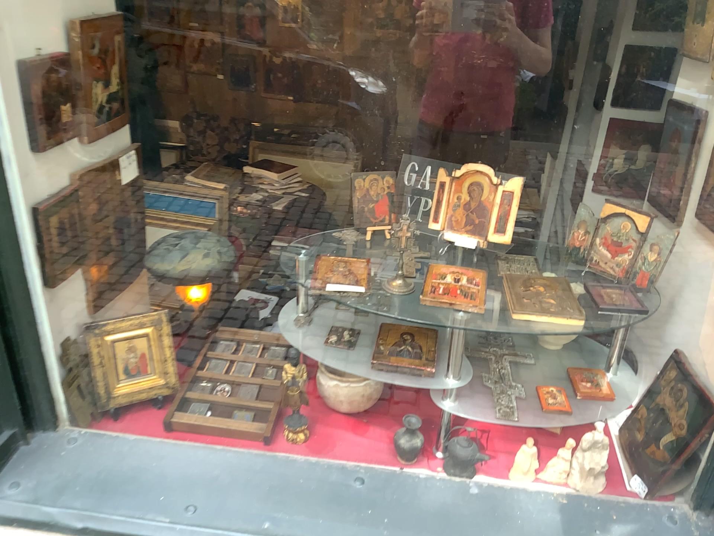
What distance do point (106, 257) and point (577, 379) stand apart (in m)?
1.20

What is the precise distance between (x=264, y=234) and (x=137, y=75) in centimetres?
36

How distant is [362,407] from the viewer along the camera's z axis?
152cm

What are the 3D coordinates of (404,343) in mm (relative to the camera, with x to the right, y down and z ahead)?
(129, 181, 1436)

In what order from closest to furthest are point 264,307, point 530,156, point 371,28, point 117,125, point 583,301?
point 371,28, point 530,156, point 583,301, point 117,125, point 264,307

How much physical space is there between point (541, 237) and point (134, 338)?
3.31ft

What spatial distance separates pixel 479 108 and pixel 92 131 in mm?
890

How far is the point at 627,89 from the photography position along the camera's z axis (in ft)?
3.11

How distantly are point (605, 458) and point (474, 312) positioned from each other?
484mm

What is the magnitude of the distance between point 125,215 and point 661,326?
1421mm

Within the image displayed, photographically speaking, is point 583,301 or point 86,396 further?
point 86,396

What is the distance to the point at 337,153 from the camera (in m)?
1.05

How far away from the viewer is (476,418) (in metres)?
1.41

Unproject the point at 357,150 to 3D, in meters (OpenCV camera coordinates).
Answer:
(0.01, -0.21, 1.04)

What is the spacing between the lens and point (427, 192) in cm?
108

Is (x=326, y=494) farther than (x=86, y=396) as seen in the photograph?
No

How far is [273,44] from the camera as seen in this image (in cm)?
99

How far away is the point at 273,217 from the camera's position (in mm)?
1117

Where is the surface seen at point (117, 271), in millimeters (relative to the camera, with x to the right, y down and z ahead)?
(-624, 6, 1585)

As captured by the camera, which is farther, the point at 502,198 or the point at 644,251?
the point at 644,251

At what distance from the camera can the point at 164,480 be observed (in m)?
1.29

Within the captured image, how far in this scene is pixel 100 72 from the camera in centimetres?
134

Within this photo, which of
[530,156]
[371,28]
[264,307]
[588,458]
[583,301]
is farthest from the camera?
[264,307]
